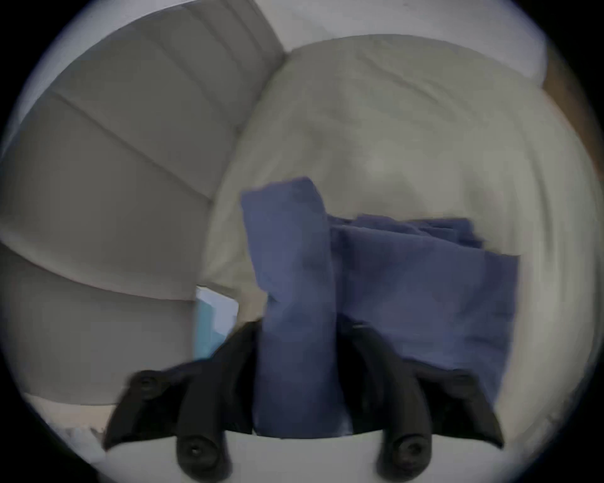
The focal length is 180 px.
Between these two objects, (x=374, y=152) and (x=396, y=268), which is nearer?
(x=396, y=268)

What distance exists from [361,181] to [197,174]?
0.226 metres

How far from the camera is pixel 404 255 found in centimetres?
12.8

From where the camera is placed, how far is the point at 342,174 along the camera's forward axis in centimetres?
19.7

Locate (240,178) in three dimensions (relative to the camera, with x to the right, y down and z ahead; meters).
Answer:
(-0.103, -0.107, 0.275)

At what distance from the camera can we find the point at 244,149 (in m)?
0.303

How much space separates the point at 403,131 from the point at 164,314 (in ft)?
1.269

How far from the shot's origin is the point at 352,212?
0.581ft

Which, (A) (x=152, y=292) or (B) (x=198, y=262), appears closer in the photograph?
(A) (x=152, y=292)

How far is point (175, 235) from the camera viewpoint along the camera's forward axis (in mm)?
197

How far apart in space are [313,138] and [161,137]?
21.5cm

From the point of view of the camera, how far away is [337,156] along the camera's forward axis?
208 mm

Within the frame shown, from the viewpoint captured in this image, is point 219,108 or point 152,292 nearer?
point 152,292

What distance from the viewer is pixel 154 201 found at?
16.6cm

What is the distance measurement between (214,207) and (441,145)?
13.08 inches

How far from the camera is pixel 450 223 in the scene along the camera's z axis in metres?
0.129

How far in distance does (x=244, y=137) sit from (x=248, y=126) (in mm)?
32

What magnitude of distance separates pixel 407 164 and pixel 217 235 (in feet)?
0.895

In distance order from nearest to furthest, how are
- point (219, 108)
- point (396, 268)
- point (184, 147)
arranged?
point (396, 268)
point (184, 147)
point (219, 108)

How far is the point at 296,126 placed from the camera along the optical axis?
26.3cm

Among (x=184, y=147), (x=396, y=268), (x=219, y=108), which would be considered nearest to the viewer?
(x=396, y=268)

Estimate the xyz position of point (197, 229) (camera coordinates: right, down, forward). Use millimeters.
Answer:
(-150, -19, 229)

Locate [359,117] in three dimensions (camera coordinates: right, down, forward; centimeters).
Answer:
(8.5, -18.7, 21.7)
